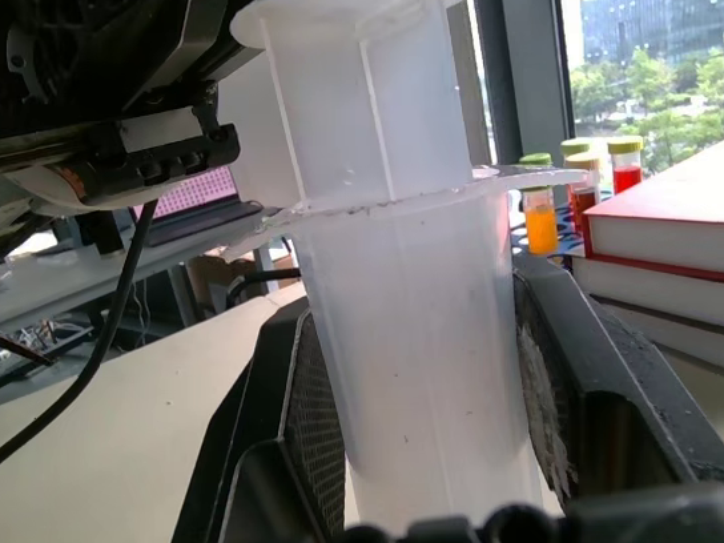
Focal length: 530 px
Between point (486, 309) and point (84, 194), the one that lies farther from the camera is point (84, 194).
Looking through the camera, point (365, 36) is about 6.9 centimeters away.
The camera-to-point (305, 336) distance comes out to 8.4 centimeters.
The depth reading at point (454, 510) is 8.8 centimeters.
